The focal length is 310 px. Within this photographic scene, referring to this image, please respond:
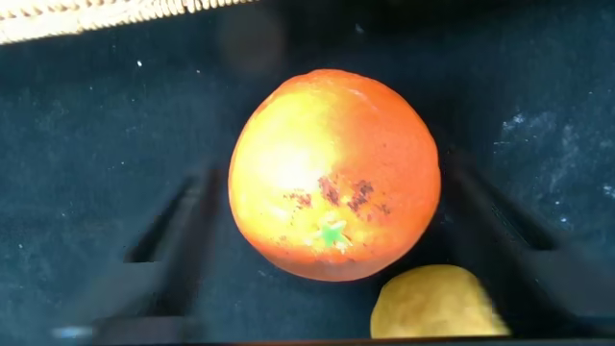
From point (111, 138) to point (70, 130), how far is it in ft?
0.06

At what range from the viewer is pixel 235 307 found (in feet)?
0.62

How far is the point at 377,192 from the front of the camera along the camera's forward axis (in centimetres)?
8.0

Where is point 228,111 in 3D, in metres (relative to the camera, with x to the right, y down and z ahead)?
(-0.033, -0.027, 0.138)

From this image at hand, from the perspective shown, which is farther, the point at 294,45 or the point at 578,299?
the point at 294,45

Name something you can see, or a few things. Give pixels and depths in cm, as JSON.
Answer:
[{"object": "orange", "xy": [334, 173], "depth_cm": 7.7}]

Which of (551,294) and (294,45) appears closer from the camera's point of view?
(551,294)

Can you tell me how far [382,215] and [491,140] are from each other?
0.315 feet

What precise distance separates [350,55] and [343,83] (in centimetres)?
4.9

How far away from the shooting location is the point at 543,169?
151 millimetres

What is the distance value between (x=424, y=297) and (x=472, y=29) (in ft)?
0.40

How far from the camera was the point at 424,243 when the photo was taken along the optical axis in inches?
6.64

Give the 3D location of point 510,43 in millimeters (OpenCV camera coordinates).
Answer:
(87, -53, 127)

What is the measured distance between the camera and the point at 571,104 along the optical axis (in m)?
0.14

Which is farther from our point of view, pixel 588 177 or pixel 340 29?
pixel 588 177

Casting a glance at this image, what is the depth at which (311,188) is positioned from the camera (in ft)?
0.26

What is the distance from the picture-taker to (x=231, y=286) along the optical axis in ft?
0.60

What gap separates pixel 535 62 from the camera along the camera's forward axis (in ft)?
0.43
